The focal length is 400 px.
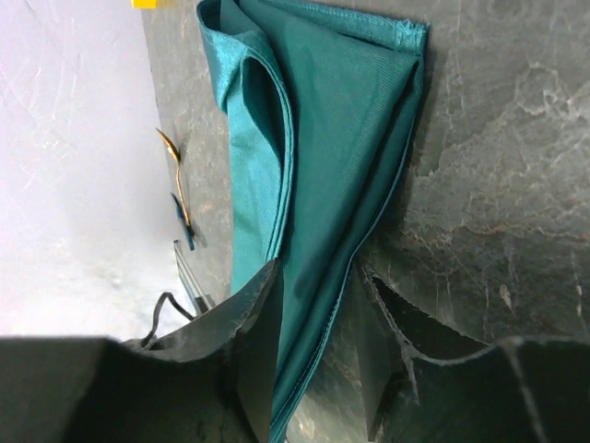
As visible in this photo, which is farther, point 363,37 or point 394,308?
point 363,37

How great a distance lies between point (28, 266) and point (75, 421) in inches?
31.05

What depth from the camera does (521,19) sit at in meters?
0.085

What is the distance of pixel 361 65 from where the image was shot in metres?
0.131

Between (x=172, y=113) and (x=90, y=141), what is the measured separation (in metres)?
0.238

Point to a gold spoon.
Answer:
[171,157]

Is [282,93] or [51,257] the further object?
[51,257]

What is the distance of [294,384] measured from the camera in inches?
7.61

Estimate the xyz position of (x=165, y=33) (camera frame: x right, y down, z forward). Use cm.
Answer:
(-14.6, -21.4, 46.4)

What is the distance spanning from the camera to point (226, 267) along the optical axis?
0.414 m

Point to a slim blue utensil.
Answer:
[183, 217]

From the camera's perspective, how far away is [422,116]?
0.119 meters

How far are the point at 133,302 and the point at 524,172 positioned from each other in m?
0.802

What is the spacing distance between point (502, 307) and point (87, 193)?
718 millimetres

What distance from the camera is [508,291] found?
0.336ft

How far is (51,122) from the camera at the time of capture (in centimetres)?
64.3

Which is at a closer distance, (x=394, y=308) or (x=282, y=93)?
(x=394, y=308)

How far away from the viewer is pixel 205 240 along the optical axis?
1.609 ft

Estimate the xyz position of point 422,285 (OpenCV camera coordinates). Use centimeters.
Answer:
(4.4, 2.2, 13.5)

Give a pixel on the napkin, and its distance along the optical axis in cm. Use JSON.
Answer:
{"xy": [320, 138], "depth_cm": 15.9}
